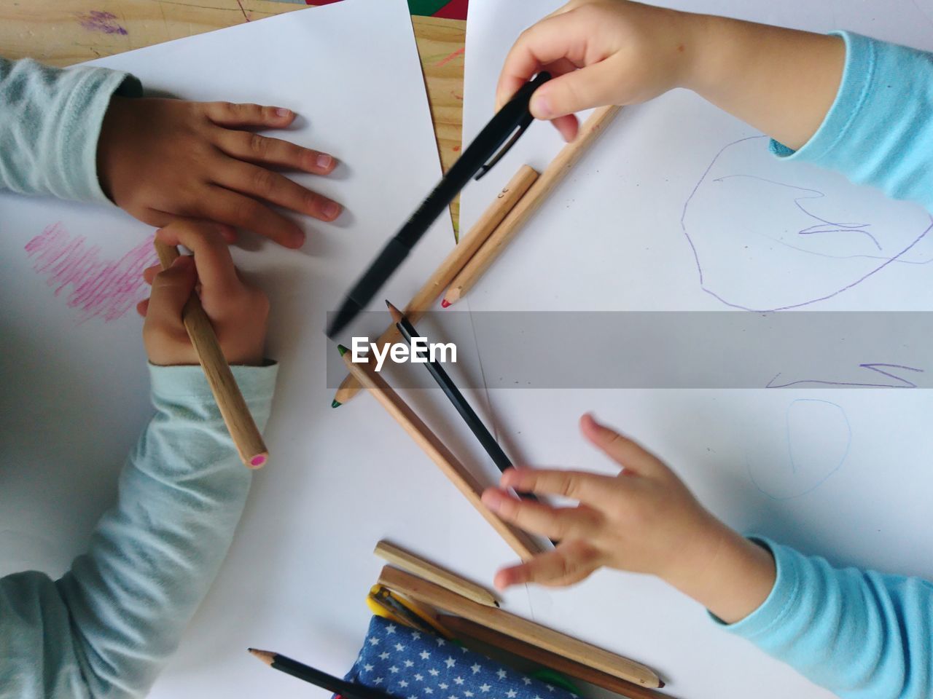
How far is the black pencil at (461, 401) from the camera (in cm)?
45.7
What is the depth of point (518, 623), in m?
0.464
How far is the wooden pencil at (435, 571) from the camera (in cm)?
46.6
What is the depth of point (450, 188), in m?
0.362
